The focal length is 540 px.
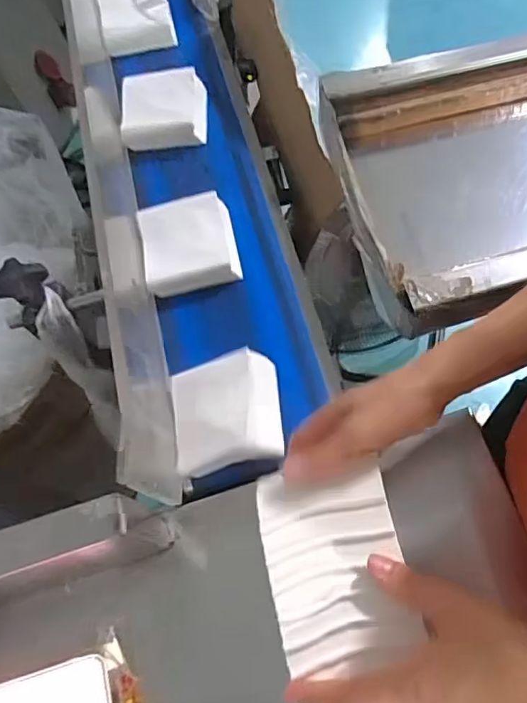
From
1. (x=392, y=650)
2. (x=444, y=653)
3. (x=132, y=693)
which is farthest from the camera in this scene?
(x=132, y=693)

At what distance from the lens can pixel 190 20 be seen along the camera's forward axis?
806 mm

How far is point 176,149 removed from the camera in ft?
2.269

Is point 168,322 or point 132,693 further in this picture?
point 168,322

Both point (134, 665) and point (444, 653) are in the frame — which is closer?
point (444, 653)

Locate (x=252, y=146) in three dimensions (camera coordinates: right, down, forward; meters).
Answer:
(-0.001, -0.251, 0.692)

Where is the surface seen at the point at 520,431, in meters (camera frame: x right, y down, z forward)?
(0.229, 0.073, 0.433)

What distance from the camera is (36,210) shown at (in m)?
0.936

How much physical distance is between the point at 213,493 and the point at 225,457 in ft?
0.157

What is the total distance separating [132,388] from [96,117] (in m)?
0.388

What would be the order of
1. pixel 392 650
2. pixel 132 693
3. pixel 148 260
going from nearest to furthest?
pixel 392 650, pixel 132 693, pixel 148 260

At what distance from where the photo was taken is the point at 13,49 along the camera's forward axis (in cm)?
167.9

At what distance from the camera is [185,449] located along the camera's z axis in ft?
1.588

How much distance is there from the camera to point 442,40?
242.2 centimetres

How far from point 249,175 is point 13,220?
0.455 meters

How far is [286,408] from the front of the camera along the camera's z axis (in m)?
0.579

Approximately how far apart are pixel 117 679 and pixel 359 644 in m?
0.215

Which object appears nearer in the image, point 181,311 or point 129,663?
point 129,663

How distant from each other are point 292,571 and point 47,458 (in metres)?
0.679

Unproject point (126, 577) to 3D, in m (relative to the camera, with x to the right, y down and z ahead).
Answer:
(-0.108, 0.197, 0.487)

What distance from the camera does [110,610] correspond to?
47.7 centimetres

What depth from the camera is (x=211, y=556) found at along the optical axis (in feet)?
1.591

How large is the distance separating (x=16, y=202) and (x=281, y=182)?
463mm
